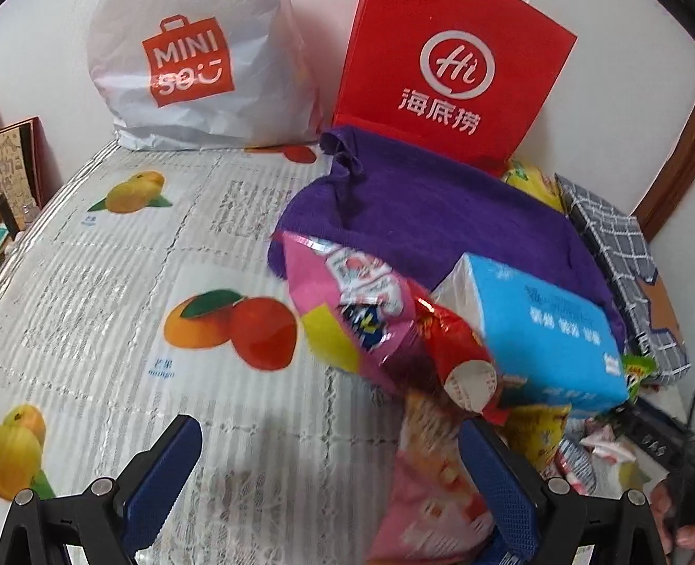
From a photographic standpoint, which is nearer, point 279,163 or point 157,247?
point 157,247

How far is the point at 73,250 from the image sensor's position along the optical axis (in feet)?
0.619

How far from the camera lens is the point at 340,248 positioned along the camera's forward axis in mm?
157

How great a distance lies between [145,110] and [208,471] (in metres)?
0.346

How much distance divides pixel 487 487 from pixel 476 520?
0.175 feet

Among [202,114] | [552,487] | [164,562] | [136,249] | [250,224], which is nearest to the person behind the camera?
[552,487]

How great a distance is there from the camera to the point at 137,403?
5.39 inches

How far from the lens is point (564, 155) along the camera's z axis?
0.457 m

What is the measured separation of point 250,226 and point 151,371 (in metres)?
0.137

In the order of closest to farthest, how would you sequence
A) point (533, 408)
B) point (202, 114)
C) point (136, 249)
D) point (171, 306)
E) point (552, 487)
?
1. point (552, 487)
2. point (533, 408)
3. point (171, 306)
4. point (136, 249)
5. point (202, 114)

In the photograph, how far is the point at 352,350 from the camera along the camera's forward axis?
0.455ft

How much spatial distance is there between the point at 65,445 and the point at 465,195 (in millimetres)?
445

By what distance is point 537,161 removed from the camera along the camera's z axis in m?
0.471

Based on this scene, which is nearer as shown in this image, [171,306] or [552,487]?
[552,487]

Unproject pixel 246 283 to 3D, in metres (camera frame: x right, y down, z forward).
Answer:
(-0.068, 0.000, 0.208)

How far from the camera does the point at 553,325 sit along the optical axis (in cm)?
17.2

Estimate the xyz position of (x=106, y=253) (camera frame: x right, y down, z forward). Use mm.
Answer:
(-183, -30, 196)

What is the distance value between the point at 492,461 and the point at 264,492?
0.109m

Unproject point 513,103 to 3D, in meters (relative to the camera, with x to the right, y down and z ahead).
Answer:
(0.195, -0.219, 0.299)

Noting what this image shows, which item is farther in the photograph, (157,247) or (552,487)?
(157,247)

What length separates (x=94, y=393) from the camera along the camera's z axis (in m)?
0.131

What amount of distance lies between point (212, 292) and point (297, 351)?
2.71 inches

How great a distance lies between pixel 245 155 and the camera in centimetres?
31.9
